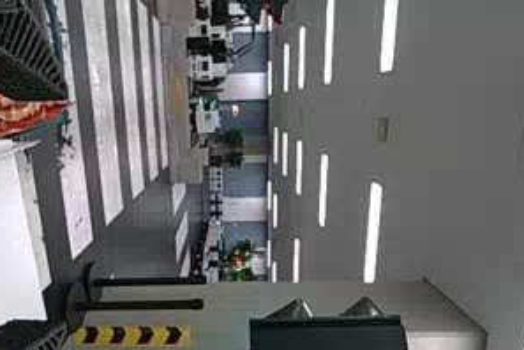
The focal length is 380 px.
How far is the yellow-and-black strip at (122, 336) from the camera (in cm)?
257.1
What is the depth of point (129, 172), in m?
4.10
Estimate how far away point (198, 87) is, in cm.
978.5
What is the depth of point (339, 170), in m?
5.63
